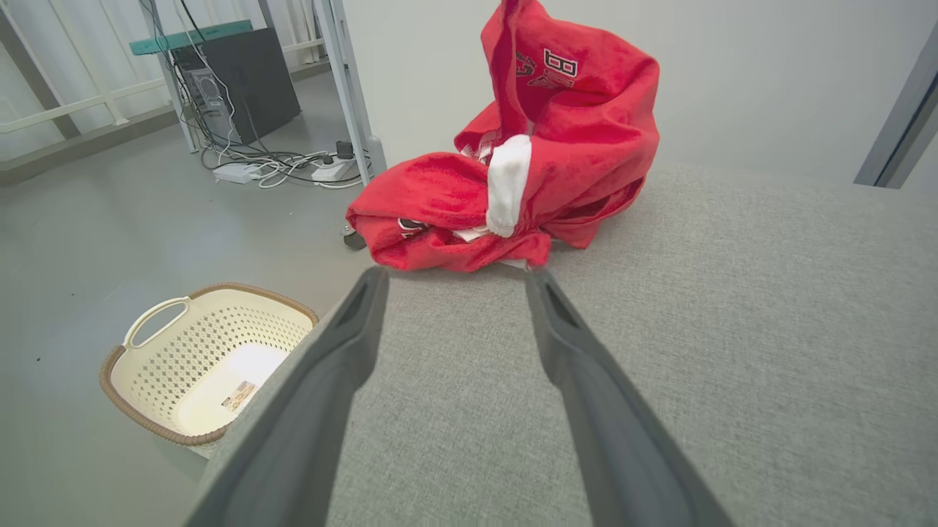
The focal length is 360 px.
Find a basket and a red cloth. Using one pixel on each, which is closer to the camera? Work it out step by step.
Basket: at (216, 364), depth ≈ 64.9 cm
Red cloth: at (574, 79), depth ≈ 25.2 cm
Depths: 25.2 < 64.9
Answer: red cloth
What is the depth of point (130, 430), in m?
0.662
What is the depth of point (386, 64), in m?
0.811
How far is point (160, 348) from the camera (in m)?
0.565
